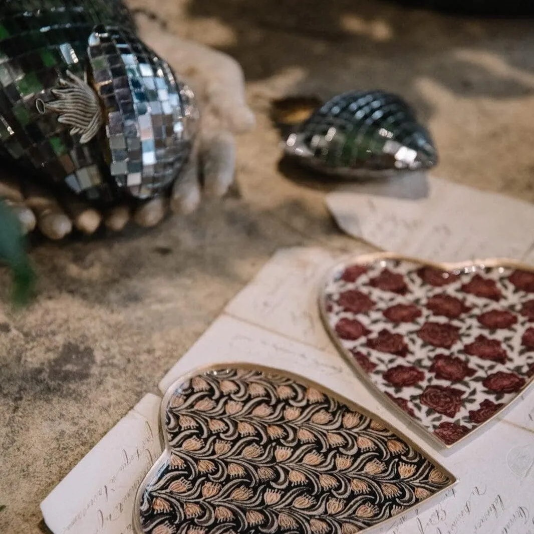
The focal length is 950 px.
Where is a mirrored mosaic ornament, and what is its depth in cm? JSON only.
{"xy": [362, 138], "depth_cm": 58.0}
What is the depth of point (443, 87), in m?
0.704
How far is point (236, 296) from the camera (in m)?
0.518
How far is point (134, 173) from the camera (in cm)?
48.2
